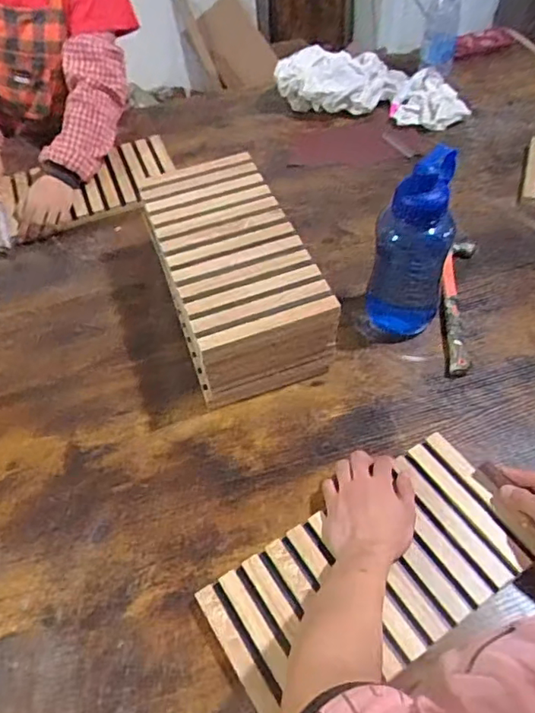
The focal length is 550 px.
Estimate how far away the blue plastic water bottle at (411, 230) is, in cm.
77.5
